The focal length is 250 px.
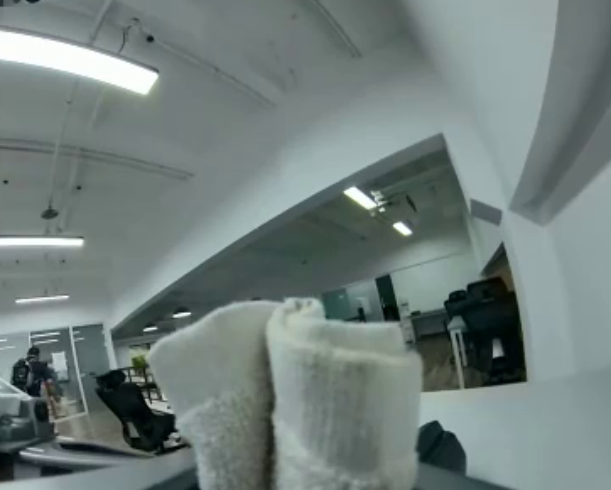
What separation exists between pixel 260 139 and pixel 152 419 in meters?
2.90

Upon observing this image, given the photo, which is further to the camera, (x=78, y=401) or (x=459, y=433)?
(x=78, y=401)

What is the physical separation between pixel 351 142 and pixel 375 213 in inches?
112.12

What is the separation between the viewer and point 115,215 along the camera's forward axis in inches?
151.05

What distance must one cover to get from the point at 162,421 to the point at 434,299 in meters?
5.77

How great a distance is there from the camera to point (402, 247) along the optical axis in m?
6.09

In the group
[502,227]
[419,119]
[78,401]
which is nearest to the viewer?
[502,227]

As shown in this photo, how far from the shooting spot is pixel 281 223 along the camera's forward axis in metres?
2.59

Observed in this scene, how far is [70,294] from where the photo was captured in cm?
470.5

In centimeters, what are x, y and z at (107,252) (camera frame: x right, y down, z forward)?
(-440.4, -6.7, 486.8)

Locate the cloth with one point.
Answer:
[286, 475]

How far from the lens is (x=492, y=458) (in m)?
0.33

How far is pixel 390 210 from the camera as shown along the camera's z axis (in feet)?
15.59

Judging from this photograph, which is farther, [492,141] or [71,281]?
[71,281]

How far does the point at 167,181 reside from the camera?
3.52m

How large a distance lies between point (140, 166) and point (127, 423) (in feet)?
9.45

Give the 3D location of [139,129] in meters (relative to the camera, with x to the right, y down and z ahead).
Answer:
(-1.720, -1.334, 2.453)

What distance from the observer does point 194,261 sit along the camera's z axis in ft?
10.36
